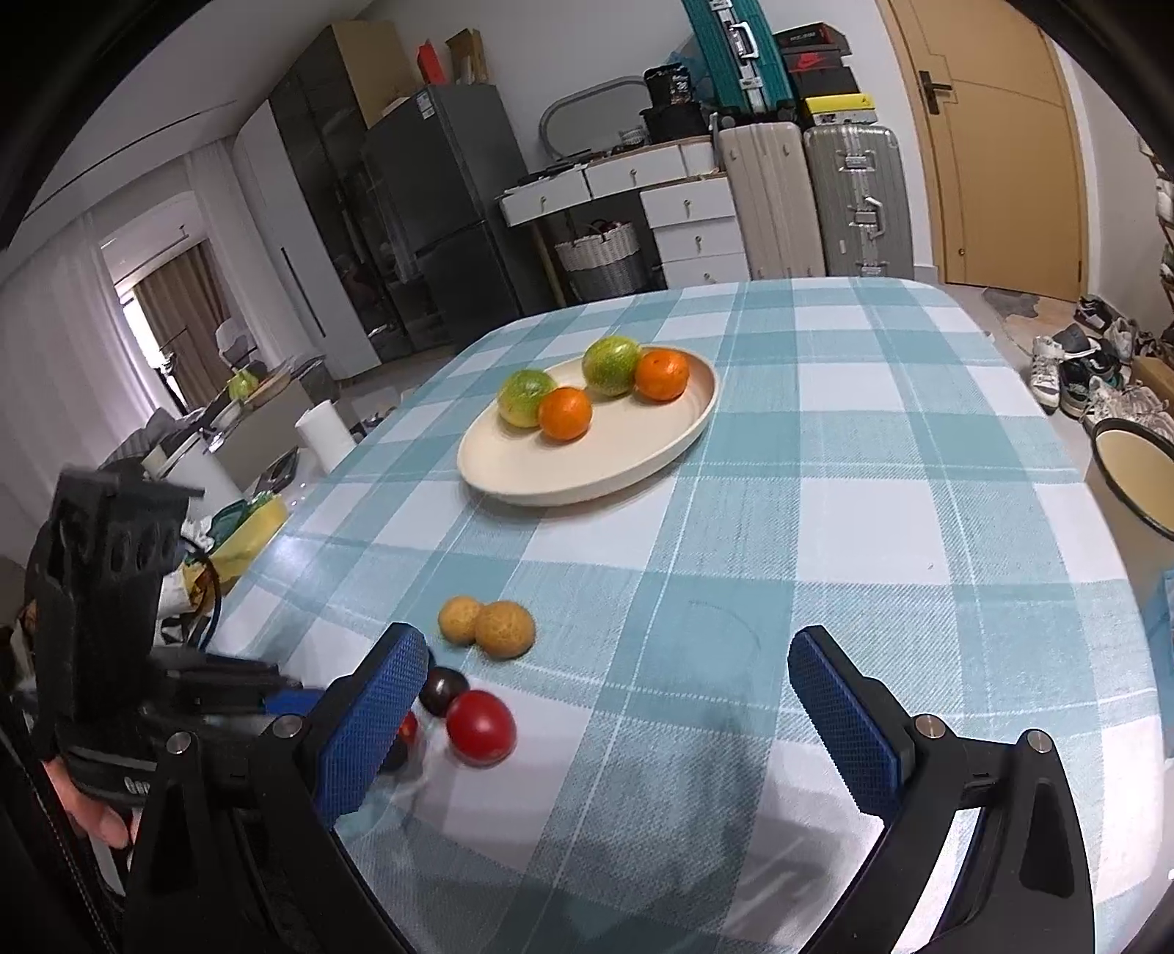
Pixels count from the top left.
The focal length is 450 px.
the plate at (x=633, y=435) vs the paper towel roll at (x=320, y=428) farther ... paper towel roll
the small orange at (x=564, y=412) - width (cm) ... 3.9
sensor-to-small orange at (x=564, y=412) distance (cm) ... 31.3
